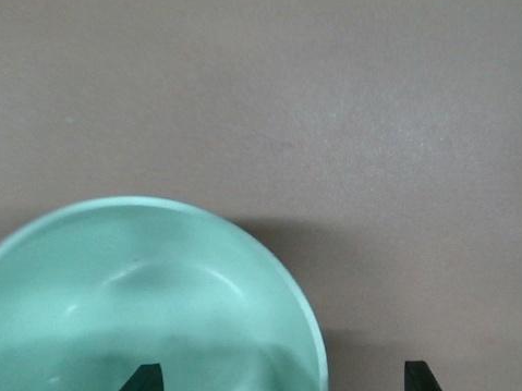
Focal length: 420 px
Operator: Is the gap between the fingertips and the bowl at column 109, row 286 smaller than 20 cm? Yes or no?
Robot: Yes.
